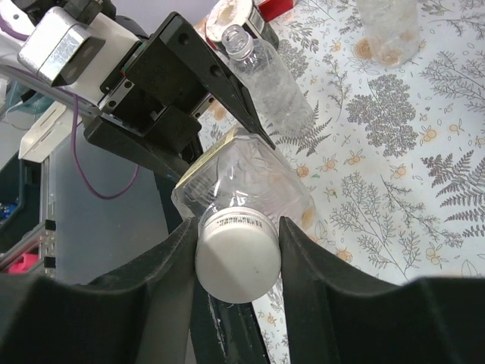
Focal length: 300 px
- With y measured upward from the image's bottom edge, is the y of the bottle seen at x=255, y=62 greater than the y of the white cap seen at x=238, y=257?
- Yes
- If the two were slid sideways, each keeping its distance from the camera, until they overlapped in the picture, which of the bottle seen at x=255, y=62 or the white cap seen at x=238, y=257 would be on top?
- The white cap
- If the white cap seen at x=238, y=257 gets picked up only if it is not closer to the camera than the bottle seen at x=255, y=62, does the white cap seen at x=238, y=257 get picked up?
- No
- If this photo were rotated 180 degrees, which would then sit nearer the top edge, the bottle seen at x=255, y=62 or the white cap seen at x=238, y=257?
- The white cap
